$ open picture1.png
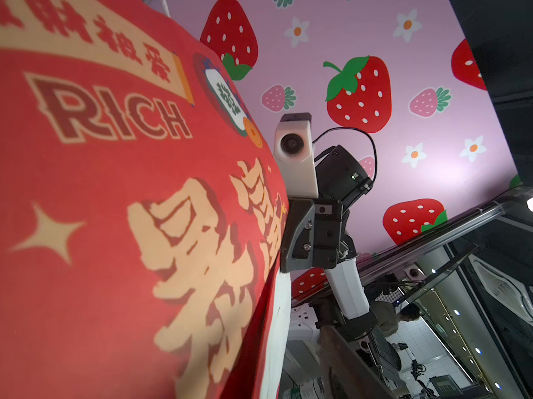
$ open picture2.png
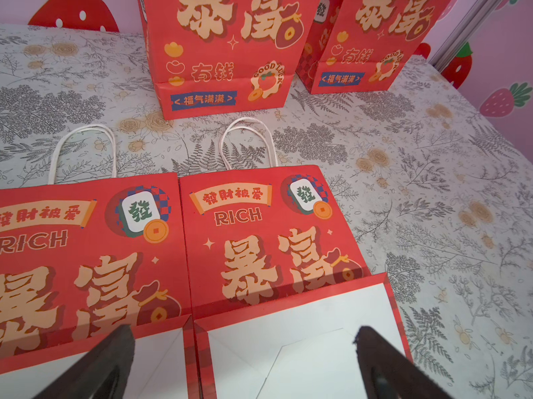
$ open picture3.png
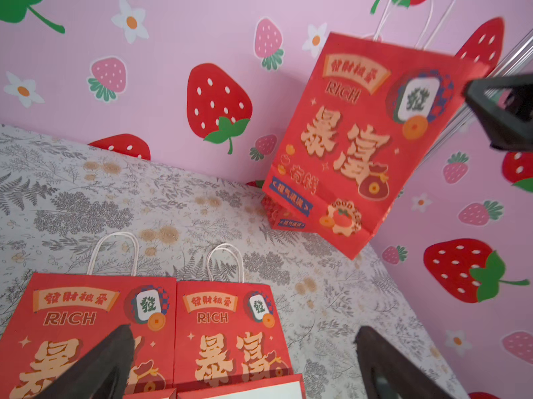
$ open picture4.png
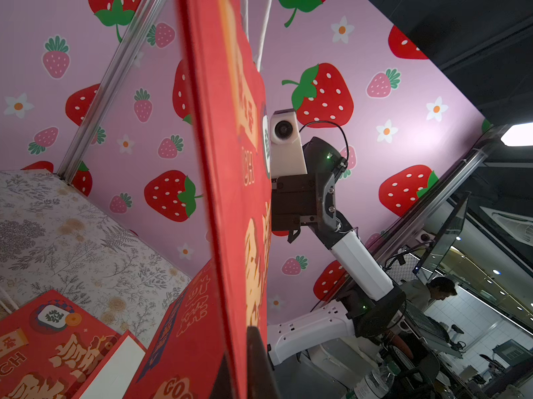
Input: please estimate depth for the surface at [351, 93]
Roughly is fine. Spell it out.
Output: twenty-six inches
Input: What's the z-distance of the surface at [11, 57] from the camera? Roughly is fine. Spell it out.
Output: seventeen inches
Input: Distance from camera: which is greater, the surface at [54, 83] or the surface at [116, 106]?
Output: the surface at [116, 106]
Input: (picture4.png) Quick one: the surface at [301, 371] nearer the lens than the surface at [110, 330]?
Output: no
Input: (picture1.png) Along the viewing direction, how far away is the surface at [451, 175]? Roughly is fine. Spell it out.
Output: twenty-five inches
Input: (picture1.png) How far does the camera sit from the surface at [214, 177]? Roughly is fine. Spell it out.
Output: three inches
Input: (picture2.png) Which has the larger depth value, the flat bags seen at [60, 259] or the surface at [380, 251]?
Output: the surface at [380, 251]
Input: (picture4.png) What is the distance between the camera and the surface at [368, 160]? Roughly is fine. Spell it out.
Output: twenty-seven inches
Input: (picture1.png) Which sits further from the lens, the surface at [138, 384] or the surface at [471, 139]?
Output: the surface at [471, 139]
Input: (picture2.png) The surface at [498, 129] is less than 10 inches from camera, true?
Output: no
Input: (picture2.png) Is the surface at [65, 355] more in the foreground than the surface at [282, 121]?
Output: yes
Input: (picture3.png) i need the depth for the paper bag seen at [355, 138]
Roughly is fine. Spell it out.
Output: thirteen inches
